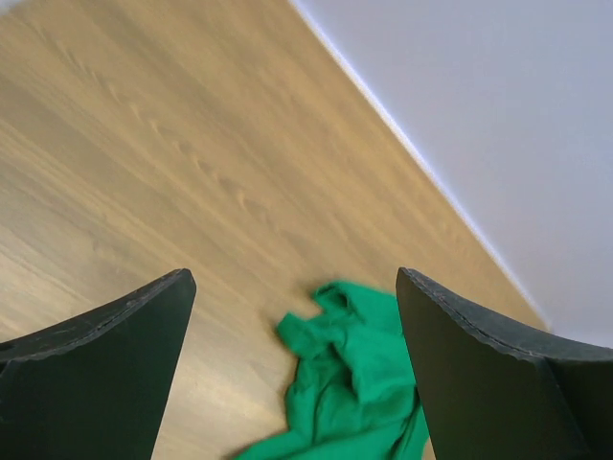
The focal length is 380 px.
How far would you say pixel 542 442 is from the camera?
6.4 centimetres

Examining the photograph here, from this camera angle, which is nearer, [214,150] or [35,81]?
[35,81]

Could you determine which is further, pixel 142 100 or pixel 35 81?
pixel 142 100

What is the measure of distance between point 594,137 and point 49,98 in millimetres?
669

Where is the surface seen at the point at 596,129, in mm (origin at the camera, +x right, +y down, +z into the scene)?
(409, -150, 528)

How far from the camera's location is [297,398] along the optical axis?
0.388 m

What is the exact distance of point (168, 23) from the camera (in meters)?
0.385

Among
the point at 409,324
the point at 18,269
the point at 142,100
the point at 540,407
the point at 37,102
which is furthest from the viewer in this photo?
the point at 142,100

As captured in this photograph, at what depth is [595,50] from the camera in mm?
456

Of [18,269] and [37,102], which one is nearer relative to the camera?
[18,269]

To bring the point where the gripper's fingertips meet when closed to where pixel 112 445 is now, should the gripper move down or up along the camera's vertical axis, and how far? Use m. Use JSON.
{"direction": "down", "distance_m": 0.035}

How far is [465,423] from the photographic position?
0.088m

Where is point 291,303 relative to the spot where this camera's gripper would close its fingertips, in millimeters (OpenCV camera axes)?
(-13, 58, 264)

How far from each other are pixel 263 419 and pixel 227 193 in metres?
0.229

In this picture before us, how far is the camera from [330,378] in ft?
1.374

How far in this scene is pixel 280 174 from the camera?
17.30 inches

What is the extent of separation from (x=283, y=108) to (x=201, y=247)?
21.1 cm

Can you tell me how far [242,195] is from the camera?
15.78 inches

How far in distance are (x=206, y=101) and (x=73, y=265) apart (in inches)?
8.29

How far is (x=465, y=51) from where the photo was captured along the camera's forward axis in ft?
1.693

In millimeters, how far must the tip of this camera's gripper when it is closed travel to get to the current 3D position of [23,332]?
232

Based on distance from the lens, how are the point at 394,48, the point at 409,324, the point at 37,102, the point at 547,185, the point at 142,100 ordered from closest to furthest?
the point at 409,324, the point at 37,102, the point at 142,100, the point at 394,48, the point at 547,185

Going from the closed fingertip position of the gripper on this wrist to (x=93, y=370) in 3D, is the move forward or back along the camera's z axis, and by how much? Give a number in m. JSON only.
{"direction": "back", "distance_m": 0.067}

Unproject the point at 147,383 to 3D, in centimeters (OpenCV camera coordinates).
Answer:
(-4.8, 4.4, 11.0)

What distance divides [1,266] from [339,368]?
32.8 centimetres

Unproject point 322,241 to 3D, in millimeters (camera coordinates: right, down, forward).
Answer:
(16, 8, 460)

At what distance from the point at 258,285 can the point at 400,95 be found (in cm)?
40.7
